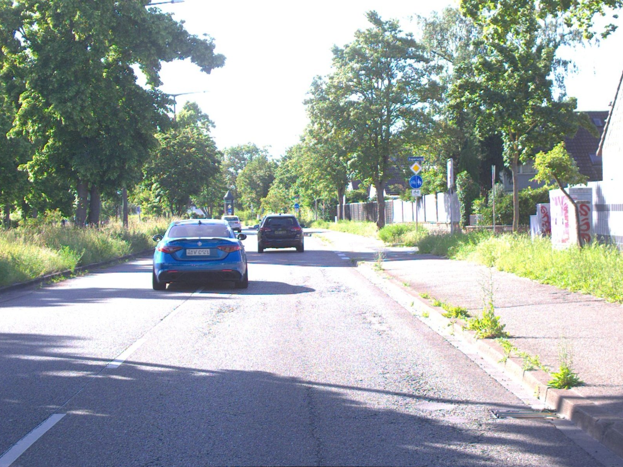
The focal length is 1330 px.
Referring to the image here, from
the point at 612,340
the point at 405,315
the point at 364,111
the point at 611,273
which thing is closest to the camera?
the point at 612,340

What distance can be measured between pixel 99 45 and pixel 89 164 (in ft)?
15.2

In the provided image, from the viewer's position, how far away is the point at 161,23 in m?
49.0

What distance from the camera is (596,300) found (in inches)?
743

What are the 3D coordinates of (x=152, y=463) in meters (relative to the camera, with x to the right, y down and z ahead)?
(-0.99, 1.42, 8.29)

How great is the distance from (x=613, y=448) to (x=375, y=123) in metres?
59.1

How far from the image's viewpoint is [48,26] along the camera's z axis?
166 ft

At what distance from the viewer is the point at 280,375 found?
1250 cm

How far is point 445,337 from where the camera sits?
16219mm

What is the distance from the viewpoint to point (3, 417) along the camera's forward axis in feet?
33.0

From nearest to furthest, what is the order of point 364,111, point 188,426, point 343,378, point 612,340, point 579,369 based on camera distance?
point 188,426, point 579,369, point 343,378, point 612,340, point 364,111

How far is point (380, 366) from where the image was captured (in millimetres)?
13323

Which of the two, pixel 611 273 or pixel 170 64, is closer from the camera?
pixel 611 273

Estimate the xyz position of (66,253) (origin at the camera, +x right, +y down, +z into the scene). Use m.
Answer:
(-6.30, 0.52, 34.31)

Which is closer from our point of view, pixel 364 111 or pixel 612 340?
pixel 612 340

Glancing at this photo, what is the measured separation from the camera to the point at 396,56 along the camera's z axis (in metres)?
69.0

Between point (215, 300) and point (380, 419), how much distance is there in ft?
43.7

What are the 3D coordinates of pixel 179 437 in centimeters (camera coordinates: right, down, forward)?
(-90, 138, 912)

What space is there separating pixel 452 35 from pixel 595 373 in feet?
225

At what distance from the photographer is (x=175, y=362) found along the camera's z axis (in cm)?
1354

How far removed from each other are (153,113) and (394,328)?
3331 cm

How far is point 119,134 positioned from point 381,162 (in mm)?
22134

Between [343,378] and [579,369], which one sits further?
[343,378]
